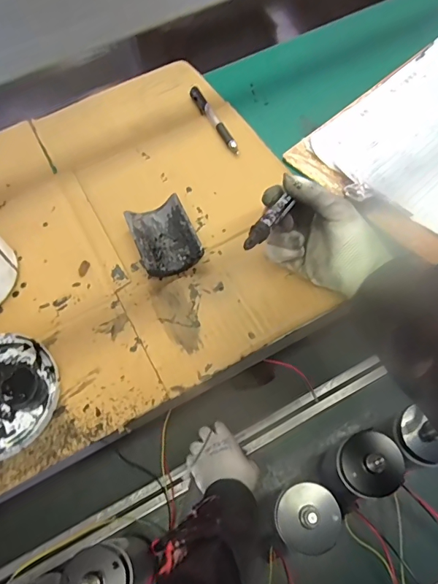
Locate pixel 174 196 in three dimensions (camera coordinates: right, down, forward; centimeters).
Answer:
(-5.1, -11.0, 47.9)

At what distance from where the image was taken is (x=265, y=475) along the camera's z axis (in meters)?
0.728

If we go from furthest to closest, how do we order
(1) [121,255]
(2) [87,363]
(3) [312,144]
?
(3) [312,144] → (1) [121,255] → (2) [87,363]

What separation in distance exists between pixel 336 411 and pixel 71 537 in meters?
0.505

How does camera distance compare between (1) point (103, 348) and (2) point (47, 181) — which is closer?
(1) point (103, 348)

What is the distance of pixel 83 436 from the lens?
37.8 cm

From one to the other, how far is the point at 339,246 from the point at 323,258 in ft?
0.074

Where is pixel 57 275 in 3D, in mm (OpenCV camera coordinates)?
(-180, -18, 463)

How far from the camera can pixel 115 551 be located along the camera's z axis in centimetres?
51.5

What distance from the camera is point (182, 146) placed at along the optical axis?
547mm

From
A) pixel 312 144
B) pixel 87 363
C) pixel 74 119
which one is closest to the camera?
pixel 87 363

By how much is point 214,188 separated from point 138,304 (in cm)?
17.5

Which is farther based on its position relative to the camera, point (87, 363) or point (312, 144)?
point (312, 144)

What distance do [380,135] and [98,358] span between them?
1.453 ft

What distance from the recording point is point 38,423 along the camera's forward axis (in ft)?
1.238

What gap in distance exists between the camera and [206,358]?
0.408 m

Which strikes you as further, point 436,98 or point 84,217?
point 436,98

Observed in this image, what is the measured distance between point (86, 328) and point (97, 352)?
0.100ft

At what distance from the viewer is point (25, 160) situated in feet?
1.805

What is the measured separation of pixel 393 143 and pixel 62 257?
1.415 feet

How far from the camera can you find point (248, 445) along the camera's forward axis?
29.29 inches

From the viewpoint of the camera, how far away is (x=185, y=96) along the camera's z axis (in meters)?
0.590

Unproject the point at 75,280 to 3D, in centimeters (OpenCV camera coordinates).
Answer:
(-15.7, -1.2, 45.7)
